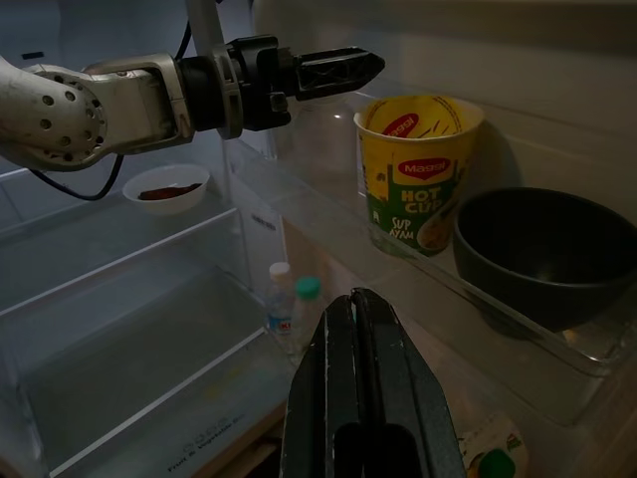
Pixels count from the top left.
The white cap at column 280, row 269 sits 50.6 cm from the camera.
In camera coordinates, the bottle at column 280, row 296 has a depth of 50.5 cm.
The object referred to as the bottle at column 280, row 296 is roughly 11.4 cm long.
